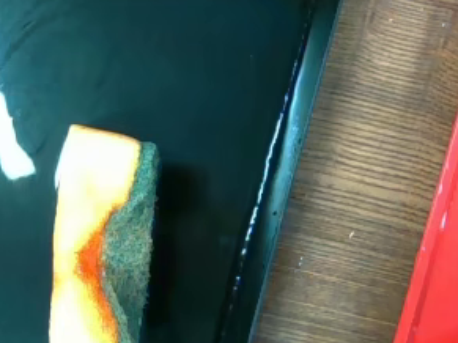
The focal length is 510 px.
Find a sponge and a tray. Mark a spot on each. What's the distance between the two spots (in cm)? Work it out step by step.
Sponge: at (109, 165), depth ≈ 18.5 cm
Tray: at (150, 35), depth ≈ 22.5 cm
Offset in the image plane ≈ 6.3 cm
Depth offset = 22.5 − 18.5 = 4.0 cm
Straight-line distance = √(offset in the image plane² + depth offset²) = √(6.3² + 4.0²) = 7.5 cm
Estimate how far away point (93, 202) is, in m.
0.19
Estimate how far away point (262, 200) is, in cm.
22.8
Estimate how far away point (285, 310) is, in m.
0.24
